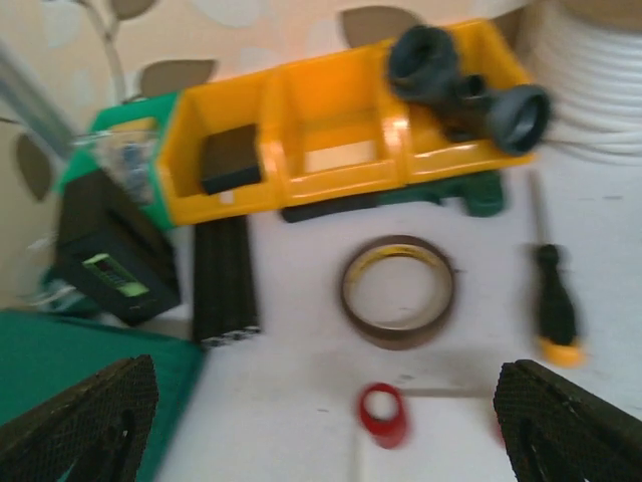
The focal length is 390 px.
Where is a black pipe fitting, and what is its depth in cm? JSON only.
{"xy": [424, 75], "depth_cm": 33.3}
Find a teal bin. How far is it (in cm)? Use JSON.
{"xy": [158, 107], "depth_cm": 48.8}
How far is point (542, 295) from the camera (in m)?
0.283
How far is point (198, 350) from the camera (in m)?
0.320
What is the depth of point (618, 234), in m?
0.320
